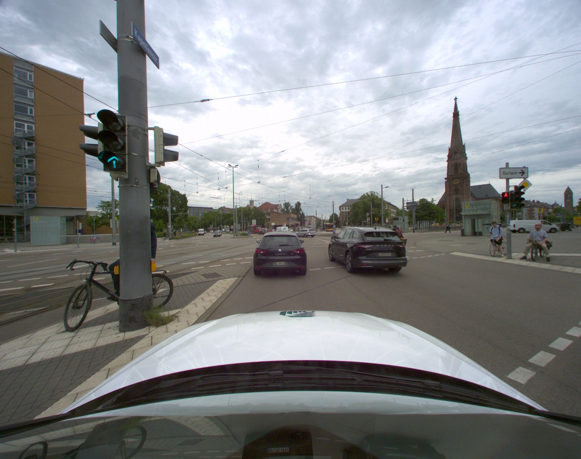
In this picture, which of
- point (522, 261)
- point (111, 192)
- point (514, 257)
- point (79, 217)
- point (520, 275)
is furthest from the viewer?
point (79, 217)

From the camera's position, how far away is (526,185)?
10.2 meters

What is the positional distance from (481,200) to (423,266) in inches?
974

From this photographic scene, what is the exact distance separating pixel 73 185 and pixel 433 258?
7140cm

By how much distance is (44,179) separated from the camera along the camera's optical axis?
47.4 metres

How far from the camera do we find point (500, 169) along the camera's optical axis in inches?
399

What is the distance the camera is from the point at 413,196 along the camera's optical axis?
149 ft

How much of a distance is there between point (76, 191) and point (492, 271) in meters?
73.0

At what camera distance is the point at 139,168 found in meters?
3.43

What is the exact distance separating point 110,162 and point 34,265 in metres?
13.1

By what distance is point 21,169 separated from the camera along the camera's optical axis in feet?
148

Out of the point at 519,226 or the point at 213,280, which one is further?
the point at 519,226

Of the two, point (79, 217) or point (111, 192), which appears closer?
point (111, 192)

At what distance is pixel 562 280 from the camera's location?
249 inches

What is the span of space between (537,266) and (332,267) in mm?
8053

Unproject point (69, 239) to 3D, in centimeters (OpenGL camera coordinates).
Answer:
(-3646, -183, -3524)

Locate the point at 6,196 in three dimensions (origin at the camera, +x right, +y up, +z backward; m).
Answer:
(-57.98, 6.31, -43.78)

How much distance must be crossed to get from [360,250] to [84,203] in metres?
69.2

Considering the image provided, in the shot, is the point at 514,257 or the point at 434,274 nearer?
the point at 434,274

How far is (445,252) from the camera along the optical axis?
13487mm

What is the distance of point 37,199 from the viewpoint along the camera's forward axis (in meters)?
46.7

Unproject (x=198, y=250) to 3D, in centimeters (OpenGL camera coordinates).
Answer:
(-782, -176, -1768)

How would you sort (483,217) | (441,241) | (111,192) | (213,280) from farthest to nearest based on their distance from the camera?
(111,192) > (483,217) > (441,241) > (213,280)
